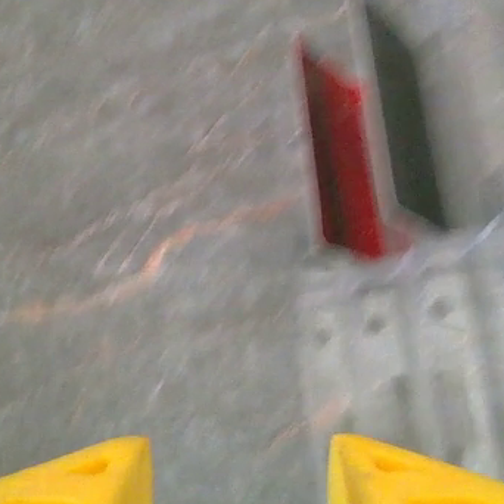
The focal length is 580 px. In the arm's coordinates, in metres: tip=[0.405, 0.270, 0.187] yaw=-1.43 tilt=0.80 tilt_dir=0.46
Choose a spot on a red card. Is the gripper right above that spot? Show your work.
Red card: pixel (342, 168)
Spot straight below the gripper: (358, 434)
Error right in the image ≈ 0.005 m, after correcting for the viewing angle (in raw pixels, the point is left of the landing spot)
Error up in the image ≈ 0.100 m
Image right, in the arm's axes = (cos(yaw), sin(yaw)) = (cos(-1.43), sin(-1.43)) = (0.140, -0.990)
Image up, in the arm's axes = (-sin(yaw), cos(yaw)) = (0.990, 0.140)
Move = error right × image right + error up × image up = 0.005 × (0.140, -0.990) + 0.100 × (0.990, 0.140) = (0.100, 0.009) m
Goal = tip + move = (0.405, 0.270) + (0.100, 0.009) = (0.505, 0.279) m
Distance to move = √(0.100² + 0.009²) = 0.100 m
Lined up (within 0.02 m)? 0.100 ≥ 0.02, so no
